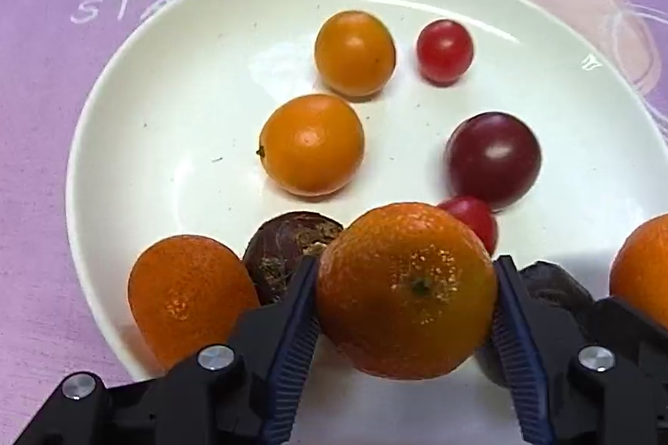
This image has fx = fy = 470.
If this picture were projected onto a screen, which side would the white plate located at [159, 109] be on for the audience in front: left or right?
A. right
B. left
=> B
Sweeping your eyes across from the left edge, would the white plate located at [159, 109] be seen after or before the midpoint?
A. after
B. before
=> B
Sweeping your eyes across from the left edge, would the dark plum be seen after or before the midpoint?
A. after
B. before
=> A
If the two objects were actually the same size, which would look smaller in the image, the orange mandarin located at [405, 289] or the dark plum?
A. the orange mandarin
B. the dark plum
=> B
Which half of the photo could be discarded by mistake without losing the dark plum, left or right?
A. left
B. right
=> A
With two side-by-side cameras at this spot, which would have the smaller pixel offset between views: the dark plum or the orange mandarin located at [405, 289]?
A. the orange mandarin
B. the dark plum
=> B
